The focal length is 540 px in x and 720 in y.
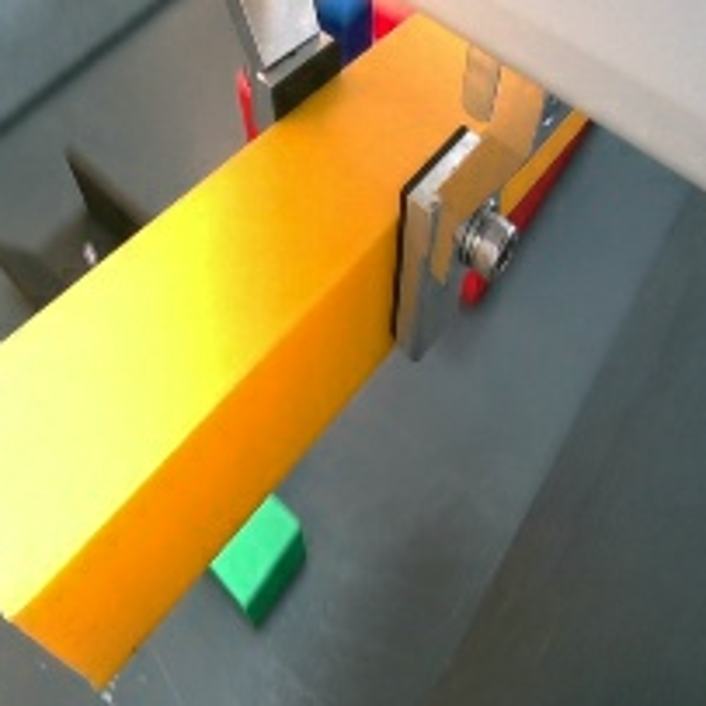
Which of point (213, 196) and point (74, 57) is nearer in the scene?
point (213, 196)

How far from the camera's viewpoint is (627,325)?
37.9 centimetres

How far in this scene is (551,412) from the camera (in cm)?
36.1

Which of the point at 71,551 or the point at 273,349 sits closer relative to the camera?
the point at 71,551

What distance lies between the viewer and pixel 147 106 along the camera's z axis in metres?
0.528

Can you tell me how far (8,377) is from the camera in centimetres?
10.0

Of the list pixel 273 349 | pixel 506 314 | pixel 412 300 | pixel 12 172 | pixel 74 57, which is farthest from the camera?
pixel 74 57

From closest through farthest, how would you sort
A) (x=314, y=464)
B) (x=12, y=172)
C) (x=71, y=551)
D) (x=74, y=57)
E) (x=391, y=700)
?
1. (x=71, y=551)
2. (x=391, y=700)
3. (x=314, y=464)
4. (x=12, y=172)
5. (x=74, y=57)

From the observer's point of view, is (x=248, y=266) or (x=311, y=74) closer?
(x=248, y=266)

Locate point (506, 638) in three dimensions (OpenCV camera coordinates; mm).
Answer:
(76, 107, 270)

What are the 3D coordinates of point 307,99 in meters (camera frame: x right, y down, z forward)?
(-0.012, -0.051, 0.147)

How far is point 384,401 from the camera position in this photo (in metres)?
0.369

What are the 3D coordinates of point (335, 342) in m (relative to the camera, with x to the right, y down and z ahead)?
(-0.004, -0.002, 0.127)

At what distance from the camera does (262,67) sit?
141 mm

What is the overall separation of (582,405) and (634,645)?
15.8 centimetres

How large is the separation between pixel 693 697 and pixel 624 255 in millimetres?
282

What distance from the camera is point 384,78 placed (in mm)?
152

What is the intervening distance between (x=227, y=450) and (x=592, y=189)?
423 mm

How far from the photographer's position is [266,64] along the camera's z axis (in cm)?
14.1

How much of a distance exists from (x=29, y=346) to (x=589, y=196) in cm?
43.9

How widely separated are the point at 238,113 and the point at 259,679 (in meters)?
0.385

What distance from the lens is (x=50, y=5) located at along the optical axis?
54.5 cm

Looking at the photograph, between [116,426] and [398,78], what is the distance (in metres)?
0.103
